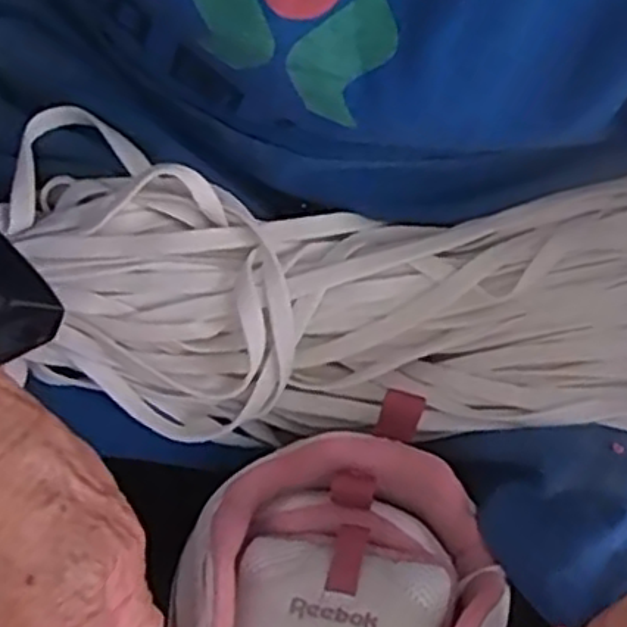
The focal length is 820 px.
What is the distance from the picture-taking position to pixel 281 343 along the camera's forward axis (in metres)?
0.323

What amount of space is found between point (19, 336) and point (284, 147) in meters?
0.112

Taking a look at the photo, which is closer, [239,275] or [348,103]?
[348,103]

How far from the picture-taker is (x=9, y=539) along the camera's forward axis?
221 mm

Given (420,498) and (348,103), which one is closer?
(348,103)

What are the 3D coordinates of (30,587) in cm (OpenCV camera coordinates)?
(-7.1, 7.0, 22.1)

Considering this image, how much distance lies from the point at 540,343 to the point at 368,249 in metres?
0.079

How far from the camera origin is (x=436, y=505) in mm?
325

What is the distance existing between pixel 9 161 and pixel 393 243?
15.7cm

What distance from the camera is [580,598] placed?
0.300m

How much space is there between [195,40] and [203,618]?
19.1 cm

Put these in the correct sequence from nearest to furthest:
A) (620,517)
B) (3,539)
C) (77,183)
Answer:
1. (3,539)
2. (620,517)
3. (77,183)

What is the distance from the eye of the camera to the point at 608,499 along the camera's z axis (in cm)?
29.9

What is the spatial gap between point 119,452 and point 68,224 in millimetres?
93

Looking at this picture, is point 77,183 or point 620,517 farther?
point 77,183

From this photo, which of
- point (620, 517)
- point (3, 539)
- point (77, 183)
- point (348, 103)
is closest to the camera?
point (3, 539)

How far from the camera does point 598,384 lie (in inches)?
12.43

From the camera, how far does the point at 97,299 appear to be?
321 millimetres

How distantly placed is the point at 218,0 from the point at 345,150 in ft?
0.227

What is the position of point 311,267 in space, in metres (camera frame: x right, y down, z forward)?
(0.000, -0.018, 0.322)

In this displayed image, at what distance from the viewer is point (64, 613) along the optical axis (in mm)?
223

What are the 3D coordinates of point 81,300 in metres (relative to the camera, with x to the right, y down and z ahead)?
(-0.086, -0.005, 0.320)

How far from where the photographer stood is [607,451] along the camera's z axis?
30.8 cm
